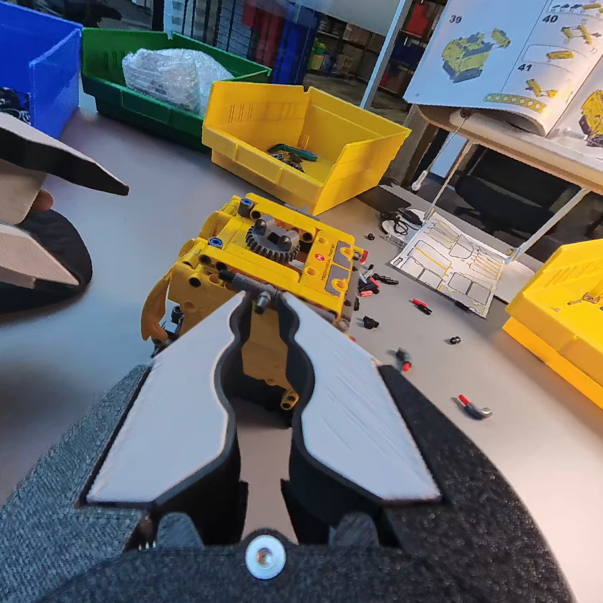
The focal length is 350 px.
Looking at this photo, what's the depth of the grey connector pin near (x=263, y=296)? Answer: 0.153 m
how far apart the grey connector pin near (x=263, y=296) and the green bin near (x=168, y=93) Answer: 0.500 m
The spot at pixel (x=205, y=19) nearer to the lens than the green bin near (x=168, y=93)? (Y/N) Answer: N
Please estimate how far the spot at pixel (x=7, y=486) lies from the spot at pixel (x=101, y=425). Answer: 0.139 m
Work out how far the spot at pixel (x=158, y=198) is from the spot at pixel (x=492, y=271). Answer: 0.460 m
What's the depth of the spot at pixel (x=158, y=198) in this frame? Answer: 0.409 m
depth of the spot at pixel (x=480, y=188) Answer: 2.087 m
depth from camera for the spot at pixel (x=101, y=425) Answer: 0.071 m
